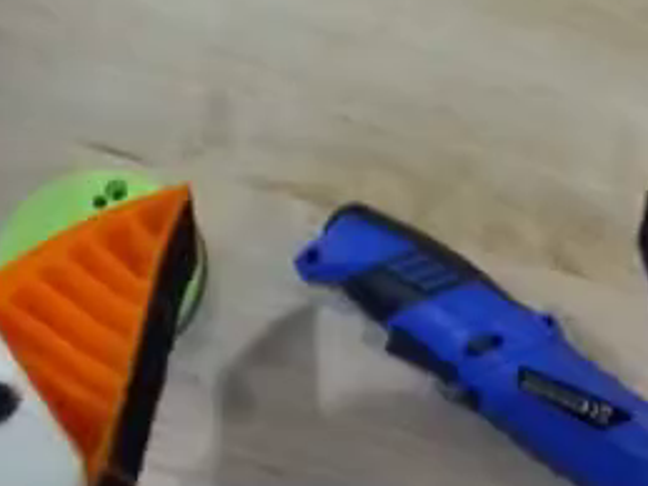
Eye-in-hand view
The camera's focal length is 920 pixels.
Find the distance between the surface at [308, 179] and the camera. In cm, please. 45.1 centimeters
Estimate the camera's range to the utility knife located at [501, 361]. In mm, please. 364 millimeters
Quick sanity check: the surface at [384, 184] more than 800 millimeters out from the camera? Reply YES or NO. NO
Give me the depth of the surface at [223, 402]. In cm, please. 42.7 centimeters
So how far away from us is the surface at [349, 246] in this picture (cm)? 39.6 centimeters
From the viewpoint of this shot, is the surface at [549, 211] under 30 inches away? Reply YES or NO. YES
